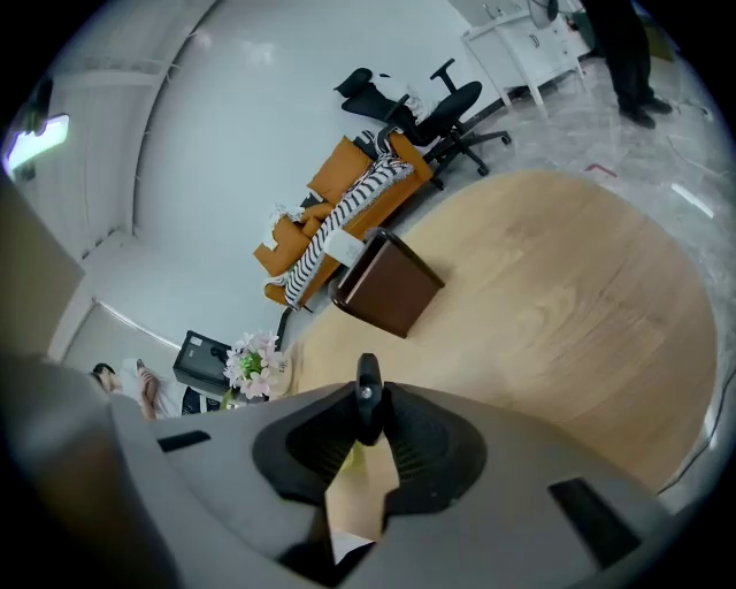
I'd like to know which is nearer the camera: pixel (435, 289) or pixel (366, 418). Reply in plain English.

Pixel (366, 418) is closest.

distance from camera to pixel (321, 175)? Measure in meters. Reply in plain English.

1.28 meters from the camera.

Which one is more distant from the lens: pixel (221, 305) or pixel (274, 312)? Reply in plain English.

Pixel (274, 312) sits farther back.

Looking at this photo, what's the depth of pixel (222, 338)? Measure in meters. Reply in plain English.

Close to 1.68 meters.

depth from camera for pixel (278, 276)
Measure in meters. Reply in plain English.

Pixel (278, 276) sits about 1.54 meters away.

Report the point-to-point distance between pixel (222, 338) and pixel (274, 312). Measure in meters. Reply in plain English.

Best guess: 0.83 meters.

